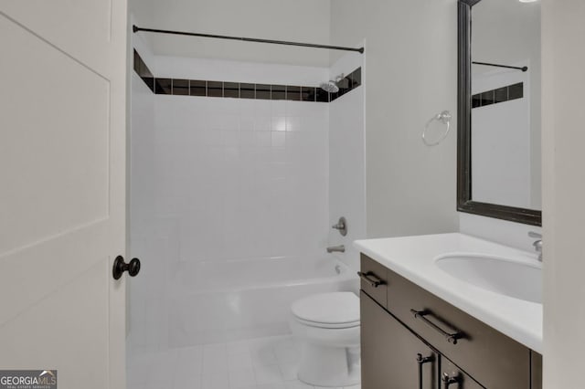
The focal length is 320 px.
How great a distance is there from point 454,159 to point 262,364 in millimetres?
1592

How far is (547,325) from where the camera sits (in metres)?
0.39

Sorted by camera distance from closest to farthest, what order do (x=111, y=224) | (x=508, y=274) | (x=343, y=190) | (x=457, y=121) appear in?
(x=111, y=224) → (x=508, y=274) → (x=457, y=121) → (x=343, y=190)

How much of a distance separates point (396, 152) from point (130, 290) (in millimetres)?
1856

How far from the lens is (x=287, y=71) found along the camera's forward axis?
9.62ft

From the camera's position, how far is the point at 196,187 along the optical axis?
109 inches

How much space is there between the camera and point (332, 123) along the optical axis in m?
2.94

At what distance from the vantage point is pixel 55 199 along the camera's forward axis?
24.4 inches

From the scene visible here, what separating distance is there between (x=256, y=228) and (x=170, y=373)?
1.33 meters

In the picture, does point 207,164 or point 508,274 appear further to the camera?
point 207,164

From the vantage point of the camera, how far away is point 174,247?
268cm

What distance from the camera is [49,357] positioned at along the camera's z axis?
600 millimetres

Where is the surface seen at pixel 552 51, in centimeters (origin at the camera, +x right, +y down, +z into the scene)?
(31, -17, 38)

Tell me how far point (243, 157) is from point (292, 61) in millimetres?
1002

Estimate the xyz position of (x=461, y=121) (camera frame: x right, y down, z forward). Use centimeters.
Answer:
(74, -32, 141)

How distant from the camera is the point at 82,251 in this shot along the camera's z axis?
72 centimetres

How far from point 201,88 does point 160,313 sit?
1.82 metres

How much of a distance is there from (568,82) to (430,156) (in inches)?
52.1

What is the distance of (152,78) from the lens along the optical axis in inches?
102

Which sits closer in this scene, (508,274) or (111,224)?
(111,224)

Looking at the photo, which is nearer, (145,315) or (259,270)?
(145,315)

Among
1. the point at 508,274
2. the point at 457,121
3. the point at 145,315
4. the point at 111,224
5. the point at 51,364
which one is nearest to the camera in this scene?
the point at 51,364

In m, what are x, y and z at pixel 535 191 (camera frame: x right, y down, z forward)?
(0.83, -0.01, 1.10)
